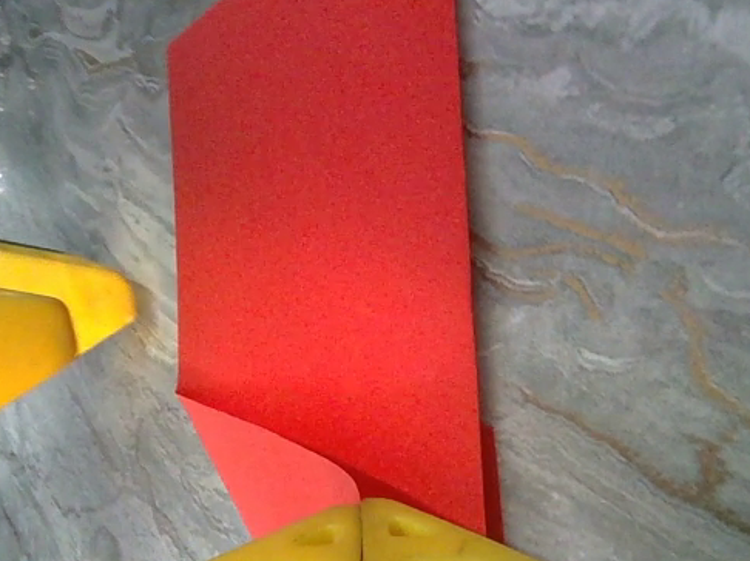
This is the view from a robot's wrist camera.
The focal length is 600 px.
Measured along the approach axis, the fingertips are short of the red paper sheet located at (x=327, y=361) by 2 inches.
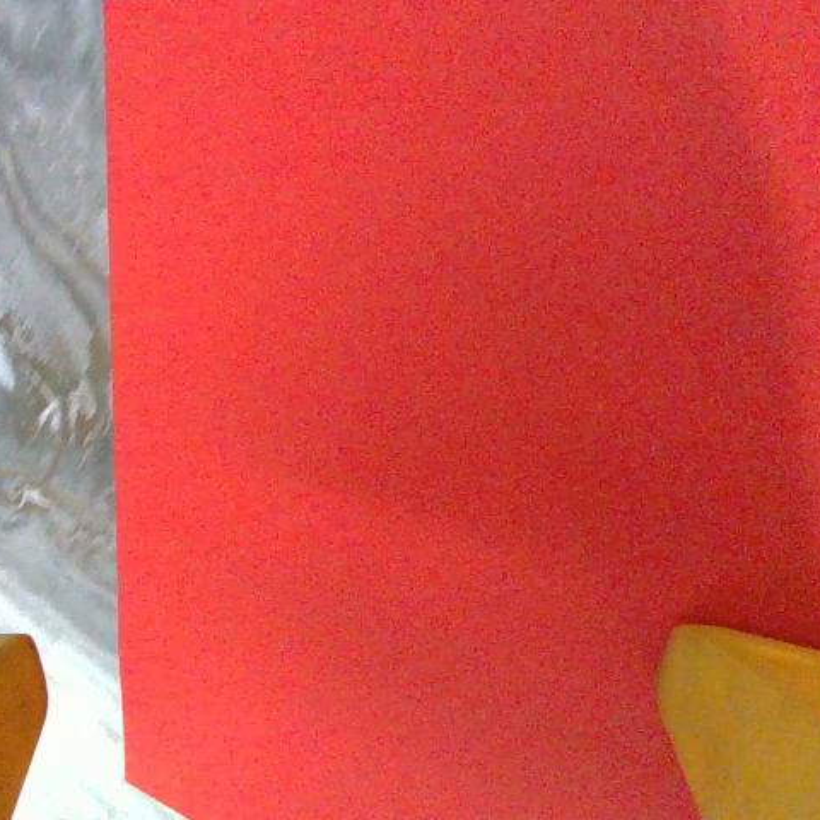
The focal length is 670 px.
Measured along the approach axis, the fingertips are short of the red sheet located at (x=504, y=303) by 1 inch.
